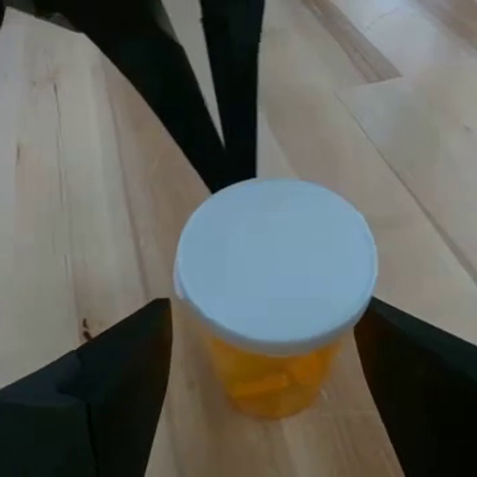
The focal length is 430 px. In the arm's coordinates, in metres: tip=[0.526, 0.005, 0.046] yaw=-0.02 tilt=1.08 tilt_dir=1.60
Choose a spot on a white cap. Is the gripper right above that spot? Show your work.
White cap: at (276, 259)
Going straight down, the gripper lands at: (268, 317)
Offset right in the picture ≈ 0.003 m
Offset up in the picture ≈ 0.001 m
Picture right, in the arm's axes = (cos(yaw), sin(yaw)) = (cos(-0.02), sin(-0.02)) = (1.000, -0.020)
Picture up, in the arm's axes = (-sin(yaw), cos(yaw)) = (0.020, 1.000)
Move = offset right × picture right + offset up × picture up = 0.003 × (1.000, -0.020) + 0.001 × (0.020, 1.000) = (0.003, 0.001) m
Goal = tip + move = (0.526, 0.005) + (0.003, 0.001) = (0.529, 0.006) m
Distance to move = √(0.003² + 0.001²) = 0.003 m
Lined up (within 0.02 m)? 0.003 < 0.02, so yes
